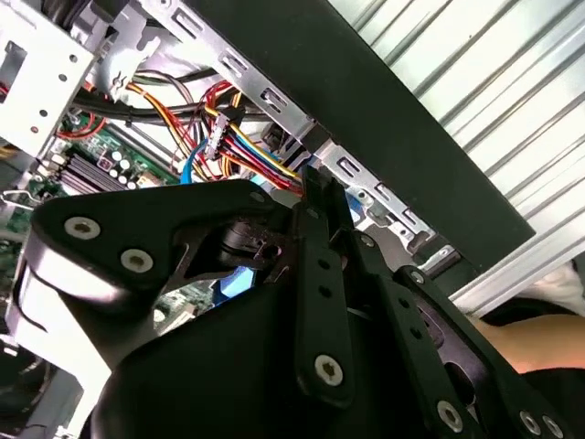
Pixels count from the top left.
What's the z-distance of the point at (403,53) from the camera (cm)? Digits only.

30.7

the point at (325,114) vs the point at (535,313), which is further away

point at (535,313)

What's the camera's distance to the point at (427,243) (cm)? Digits only.

20.1

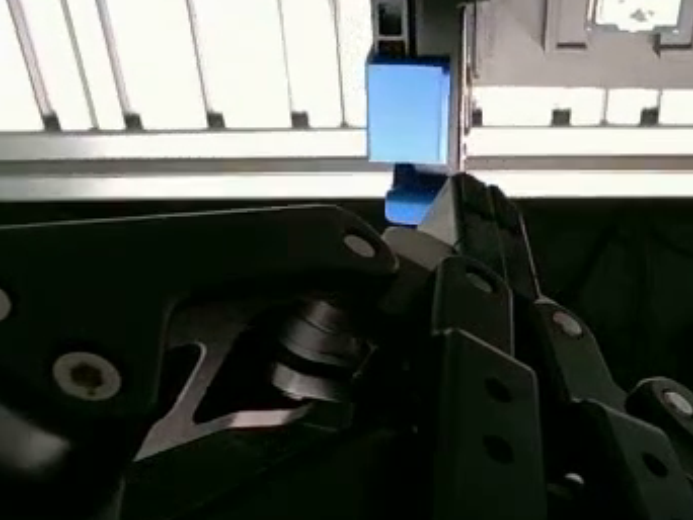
What's the z-distance of the point at (110,344) from the camera (cm)? Digits only.

7.9

the point at (446,296) vs the point at (67,148), which is further away

point at (67,148)

What's the camera's distance to the point at (489,452) (cm)? Digits only.

8.6

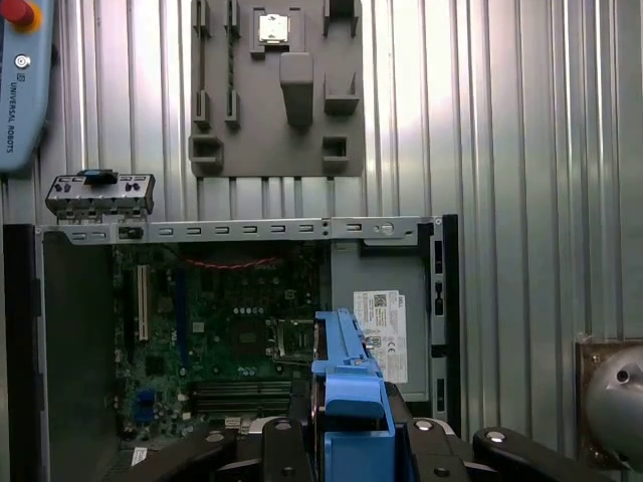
What's the z-distance of the point at (210,48) from the camera (cm)? Digits only.

47.5

What's the camera's distance to the point at (109,51) (cm)? Digits only.

48.3

